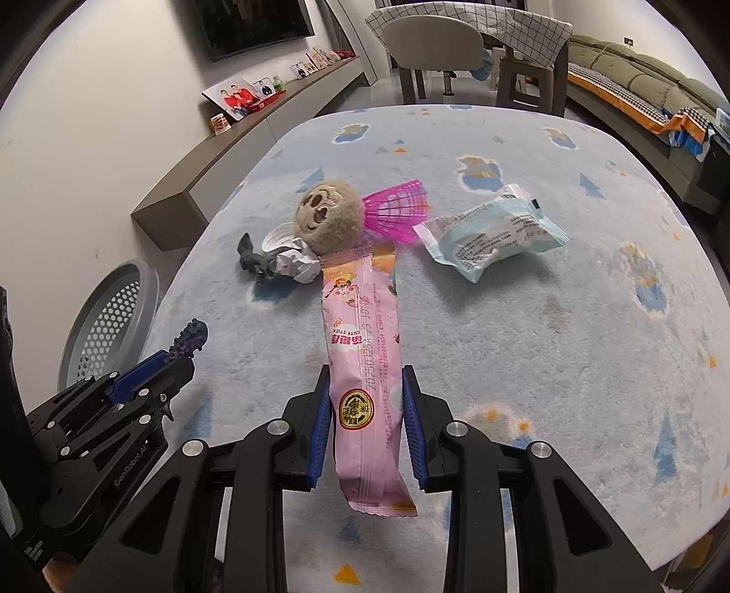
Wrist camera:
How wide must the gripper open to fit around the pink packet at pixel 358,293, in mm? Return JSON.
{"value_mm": 28}

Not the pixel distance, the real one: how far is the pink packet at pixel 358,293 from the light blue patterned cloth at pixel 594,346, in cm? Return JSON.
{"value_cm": 17.0}

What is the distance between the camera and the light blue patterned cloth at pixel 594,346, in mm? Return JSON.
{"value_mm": 149}

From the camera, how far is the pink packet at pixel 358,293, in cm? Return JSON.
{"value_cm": 12.6}

